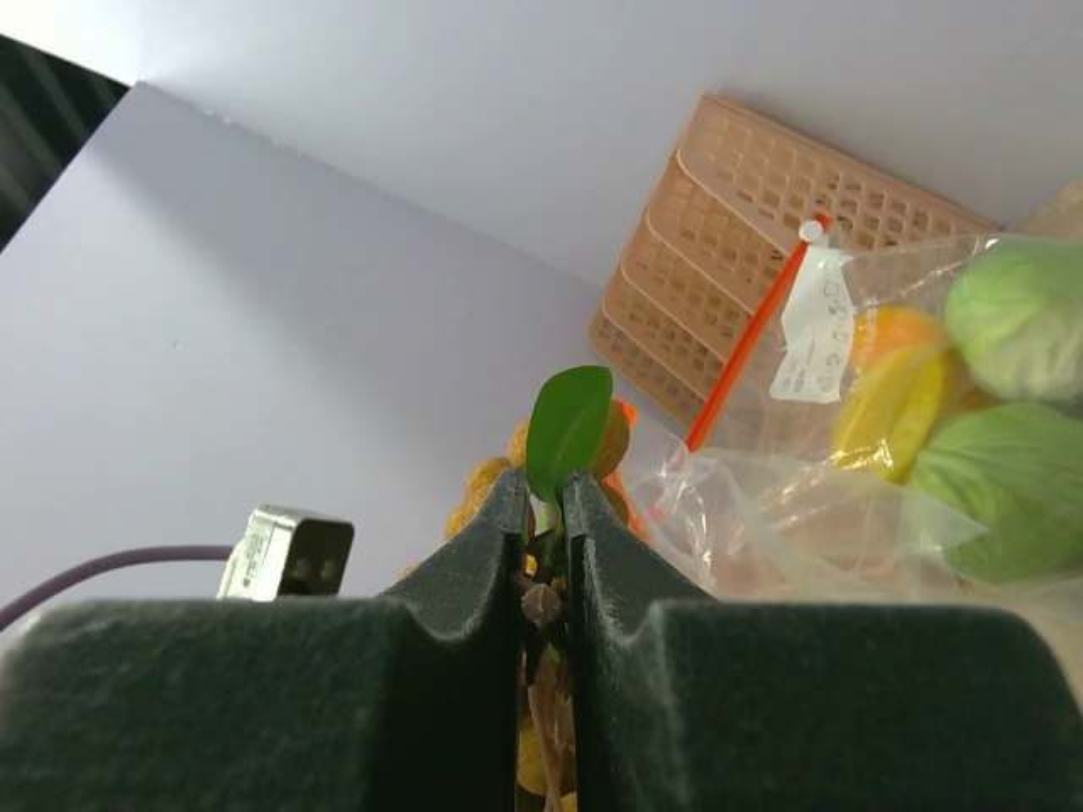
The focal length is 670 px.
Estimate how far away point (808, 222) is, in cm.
48.6
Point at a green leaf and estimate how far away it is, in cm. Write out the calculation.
Position in the image: (567, 423)
Edge pixels: (530, 424), (600, 444)
Size in the image = √((600 - 530)² + (444 - 424)²) = 73 px
Actual size ≈ 1.7 cm
Distance = focal length · actual size / size in the image = 670 · 1.7 / 73 = 15.6 cm
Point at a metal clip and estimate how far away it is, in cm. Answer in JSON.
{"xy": [285, 552], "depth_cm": 25.0}
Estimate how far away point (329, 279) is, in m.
0.782
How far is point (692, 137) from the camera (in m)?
0.525
